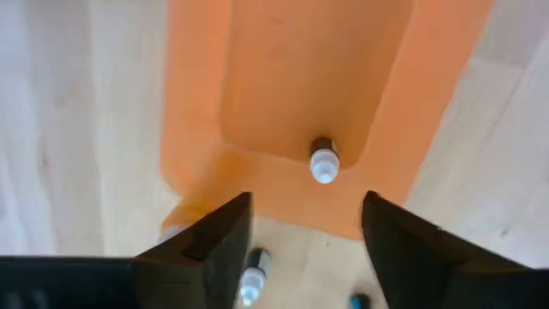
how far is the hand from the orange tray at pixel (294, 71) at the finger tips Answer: 4 inches.
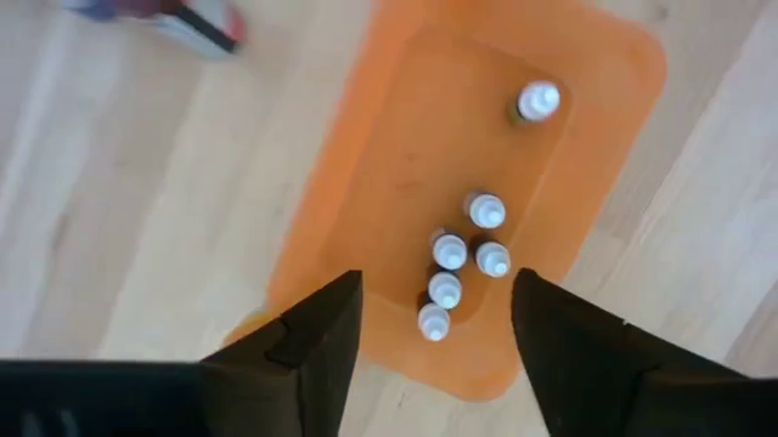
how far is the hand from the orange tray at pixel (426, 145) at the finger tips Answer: 6 inches.
